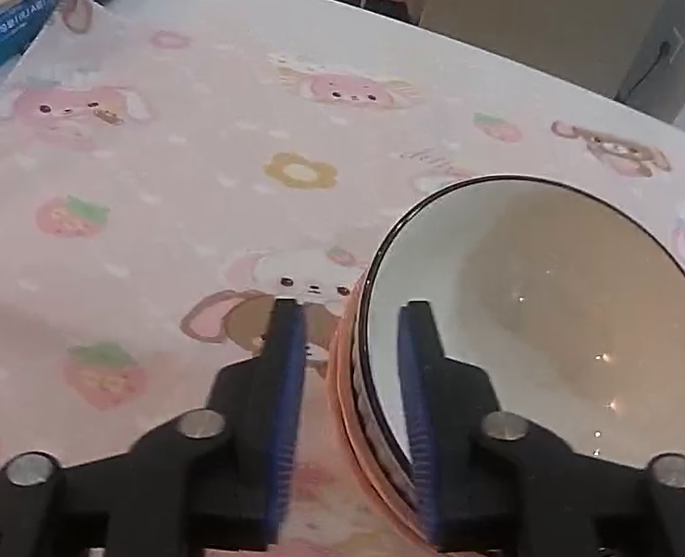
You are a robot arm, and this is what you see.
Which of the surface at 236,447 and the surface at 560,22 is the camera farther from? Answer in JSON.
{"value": "surface at 560,22"}
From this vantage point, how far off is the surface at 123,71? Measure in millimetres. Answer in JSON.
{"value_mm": 300}
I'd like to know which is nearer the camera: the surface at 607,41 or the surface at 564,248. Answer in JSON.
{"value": "surface at 564,248"}
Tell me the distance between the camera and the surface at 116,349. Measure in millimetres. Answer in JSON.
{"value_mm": 211}
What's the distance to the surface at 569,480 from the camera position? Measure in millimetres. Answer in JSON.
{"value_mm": 67}
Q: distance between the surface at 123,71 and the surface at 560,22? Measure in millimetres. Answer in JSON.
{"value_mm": 1088}
